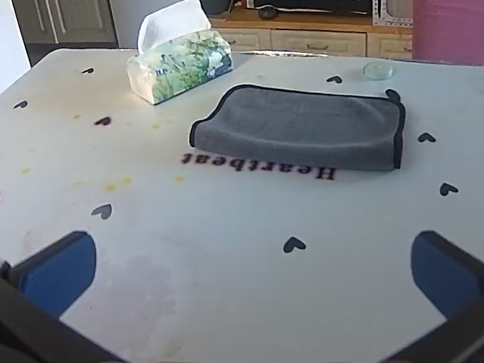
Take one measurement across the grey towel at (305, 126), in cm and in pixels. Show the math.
Physical size ~ 29.8 cm
Edges: (195, 122), (402, 131)
Apparent size = sqrt((402 - 195)**2 + (131 - 122)**2) = 207 px
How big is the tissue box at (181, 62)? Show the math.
Physical size ~ 19.1 cm
Edges: (130, 86), (227, 43)
Apparent size = sqrt((227 - 130)**2 + (86 - 43)**2) = 106 px
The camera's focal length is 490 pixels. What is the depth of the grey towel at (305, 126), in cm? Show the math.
Depth = focal length * physical size / apparent size = 490 * 29.8 / 207 = 70.5 cm
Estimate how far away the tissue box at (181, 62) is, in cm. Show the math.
Depth = focal length * physical size / apparent size = 490 * 19.1 / 106 = 88.3 cm
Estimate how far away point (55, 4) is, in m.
2.762
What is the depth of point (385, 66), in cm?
86.7
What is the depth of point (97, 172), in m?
0.681
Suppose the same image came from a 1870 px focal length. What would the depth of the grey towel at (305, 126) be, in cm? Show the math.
Depth = focal length * physical size / apparent size = 1870 * 29.8 / 207 = 269.2 cm
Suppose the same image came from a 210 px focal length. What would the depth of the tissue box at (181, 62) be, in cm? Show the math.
Depth = focal length * physical size / apparent size = 210 * 19.1 / 106 = 37.8 cm
